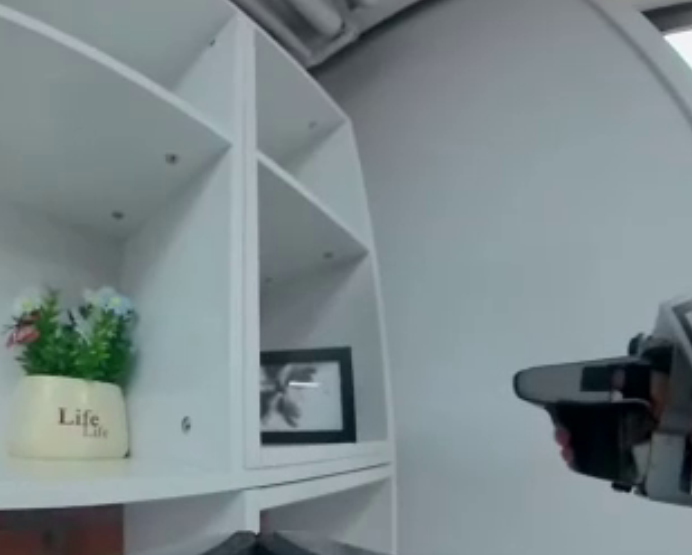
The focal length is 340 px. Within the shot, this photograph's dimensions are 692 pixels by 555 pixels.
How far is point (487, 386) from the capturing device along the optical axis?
738 mm

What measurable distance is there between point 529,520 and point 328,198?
0.761m

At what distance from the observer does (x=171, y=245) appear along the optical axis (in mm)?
339

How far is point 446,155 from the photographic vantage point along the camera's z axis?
994 millimetres

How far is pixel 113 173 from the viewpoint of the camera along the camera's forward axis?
1.053 ft

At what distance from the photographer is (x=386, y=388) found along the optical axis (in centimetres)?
47.3

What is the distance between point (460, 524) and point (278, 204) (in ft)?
2.433

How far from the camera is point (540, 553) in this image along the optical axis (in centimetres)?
54.3

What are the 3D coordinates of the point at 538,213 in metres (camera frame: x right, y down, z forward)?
(0.459, -0.164, 0.827)

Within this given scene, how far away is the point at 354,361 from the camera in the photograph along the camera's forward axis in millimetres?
507

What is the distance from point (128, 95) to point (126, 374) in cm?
28.6

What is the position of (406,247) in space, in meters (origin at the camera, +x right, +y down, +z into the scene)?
(0.161, -0.082, 0.953)

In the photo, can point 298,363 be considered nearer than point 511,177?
Yes

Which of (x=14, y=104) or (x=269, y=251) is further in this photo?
(x=269, y=251)

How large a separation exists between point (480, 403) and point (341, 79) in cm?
123.6

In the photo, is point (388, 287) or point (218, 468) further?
point (388, 287)

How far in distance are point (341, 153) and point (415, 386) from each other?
0.540 m

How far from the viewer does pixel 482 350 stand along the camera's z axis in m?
0.772

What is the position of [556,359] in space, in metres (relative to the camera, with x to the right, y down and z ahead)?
(0.456, 0.150, 0.699)

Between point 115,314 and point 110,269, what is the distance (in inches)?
6.85

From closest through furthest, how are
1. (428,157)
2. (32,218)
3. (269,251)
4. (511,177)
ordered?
1. (32,218)
2. (269,251)
3. (511,177)
4. (428,157)

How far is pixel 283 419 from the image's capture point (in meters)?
0.365

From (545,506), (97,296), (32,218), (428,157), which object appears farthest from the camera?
(428,157)
